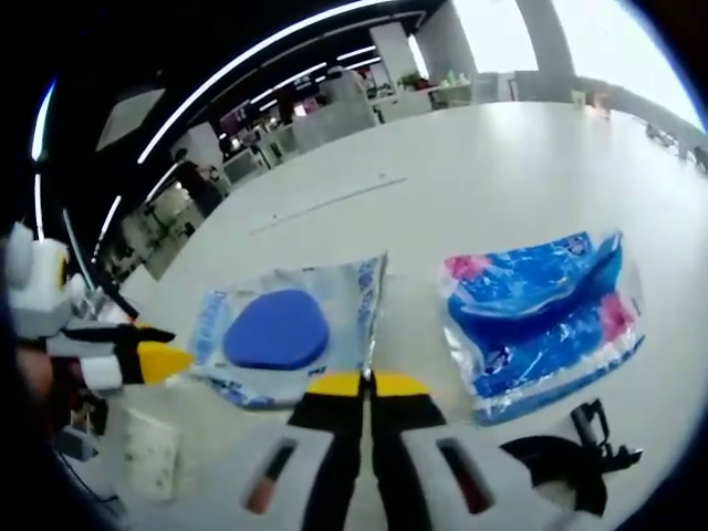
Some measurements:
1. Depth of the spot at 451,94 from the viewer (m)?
About 2.270 metres
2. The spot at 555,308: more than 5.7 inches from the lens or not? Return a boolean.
False
